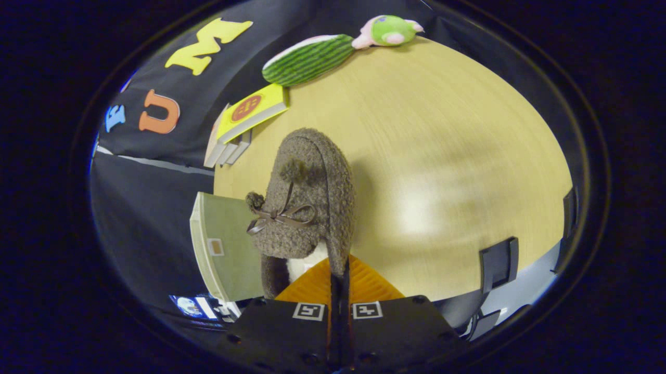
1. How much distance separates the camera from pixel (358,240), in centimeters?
24.3
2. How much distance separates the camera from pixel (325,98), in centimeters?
36.5
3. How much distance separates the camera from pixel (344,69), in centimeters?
36.4
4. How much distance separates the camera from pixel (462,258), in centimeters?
15.8
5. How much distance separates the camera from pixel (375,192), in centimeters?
24.4
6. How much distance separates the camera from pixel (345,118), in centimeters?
31.0
